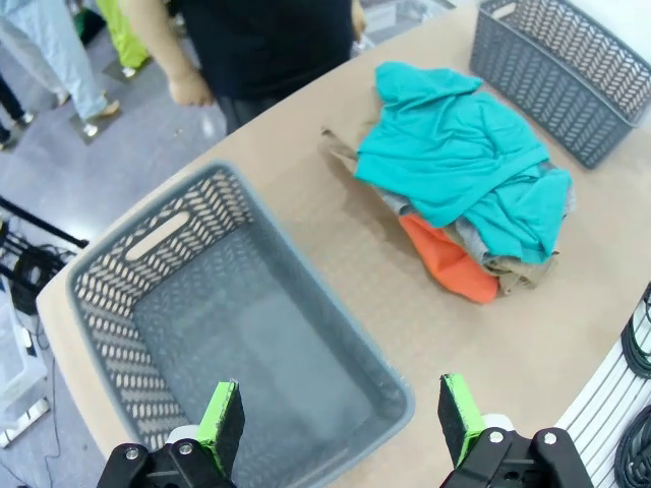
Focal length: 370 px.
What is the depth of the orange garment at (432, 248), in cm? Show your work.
Physical span ≈ 14.6 cm
Edge pixels: (399, 220), (491, 300)
Span in pixels = √((491 − 399)² + (300 − 220)²) = 122 px
Depth = focal length × physical span ÷ span in pixels = 370 × 14.6 ÷ 122 = 44.3 cm
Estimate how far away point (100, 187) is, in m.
1.546
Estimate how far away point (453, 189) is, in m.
0.341
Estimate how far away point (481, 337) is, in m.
0.401
